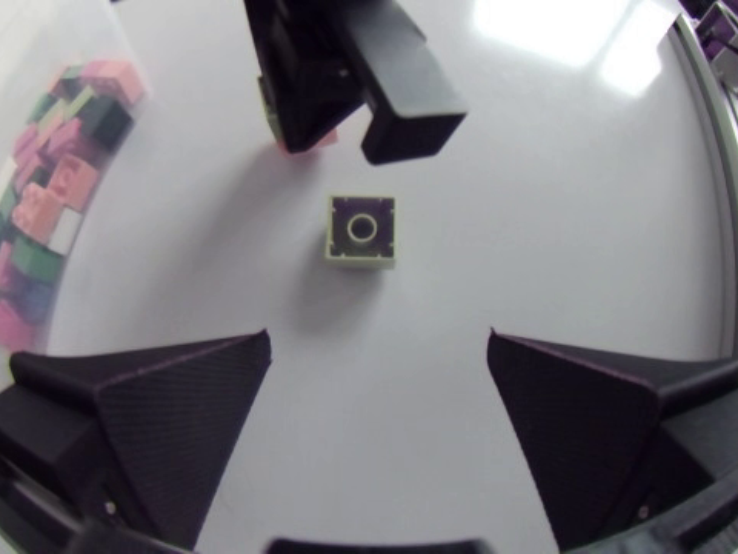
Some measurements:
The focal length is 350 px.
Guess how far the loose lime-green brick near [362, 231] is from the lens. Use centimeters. ~16.0 cm
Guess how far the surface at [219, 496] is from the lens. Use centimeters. ~15.3 cm
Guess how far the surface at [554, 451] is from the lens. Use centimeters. ~6.6 cm
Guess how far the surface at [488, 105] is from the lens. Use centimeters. ~19.5 cm
